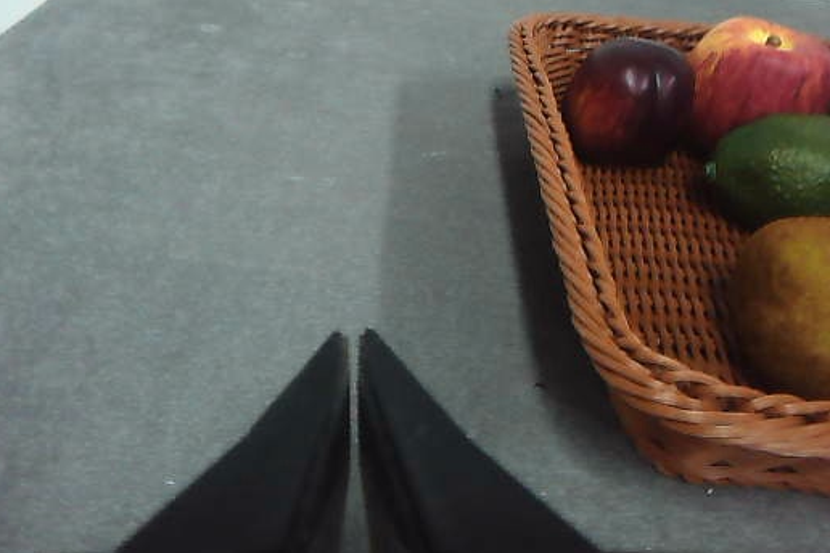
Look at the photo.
Given the red apple at column 758, row 68 and the basket at column 644, row 245, the object closer to the gripper's fingertips is the basket.
To place the basket at column 644, row 245 at the green fruit at column 777, row 167, the robot would have to move it horizontally to the right in the image.
The green fruit at column 777, row 167 is the target; the vertical direction the red apple at column 758, row 68 needs to travel in the image is down.
